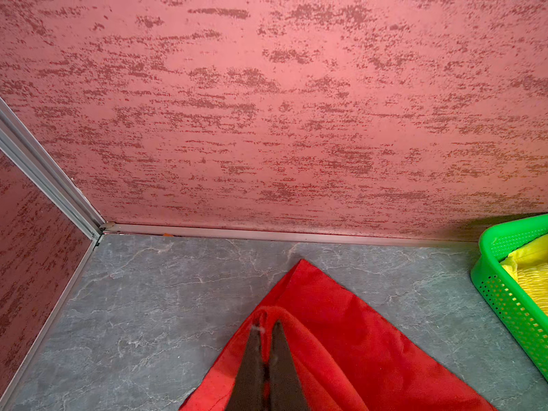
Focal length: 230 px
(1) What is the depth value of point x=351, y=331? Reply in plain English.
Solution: In this image, the depth of point x=351, y=331 is roughly 15.9 inches.
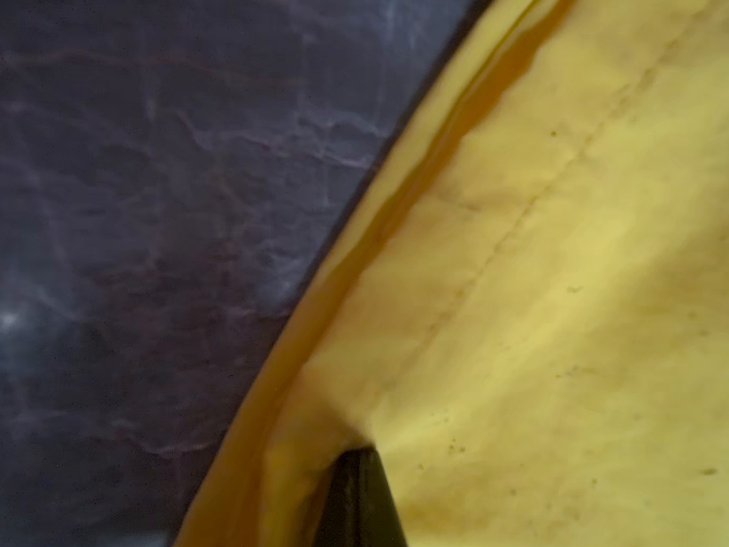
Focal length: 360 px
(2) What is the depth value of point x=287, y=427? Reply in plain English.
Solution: In this image, the depth of point x=287, y=427 is roughly 3.2 inches.
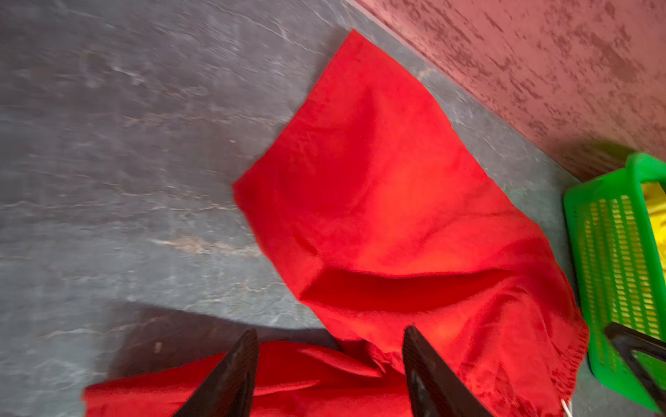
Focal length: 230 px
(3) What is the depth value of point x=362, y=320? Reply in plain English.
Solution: In this image, the depth of point x=362, y=320 is roughly 7.4 inches.
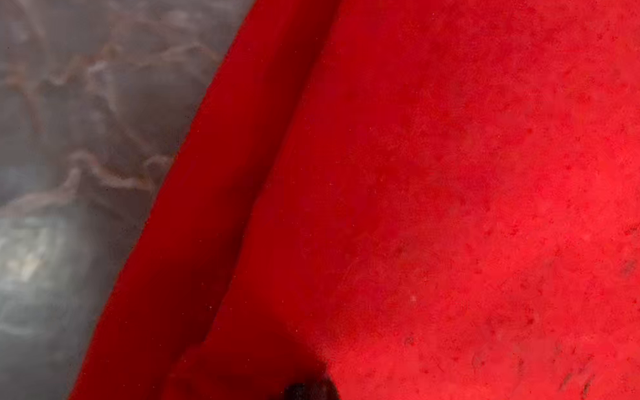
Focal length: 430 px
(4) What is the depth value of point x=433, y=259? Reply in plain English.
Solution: In this image, the depth of point x=433, y=259 is roughly 3.7 inches.
